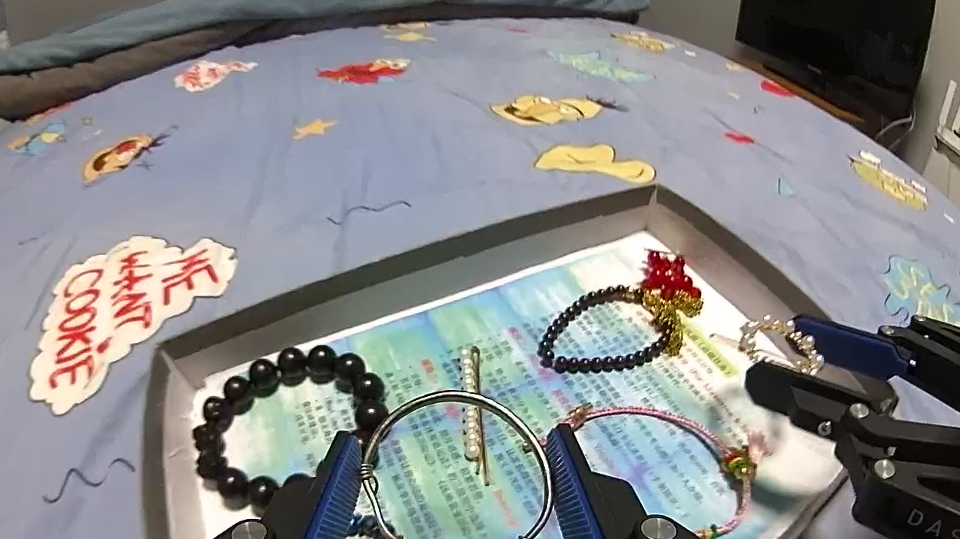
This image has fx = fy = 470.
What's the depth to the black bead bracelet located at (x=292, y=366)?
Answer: Somewhere near 20.7 cm.
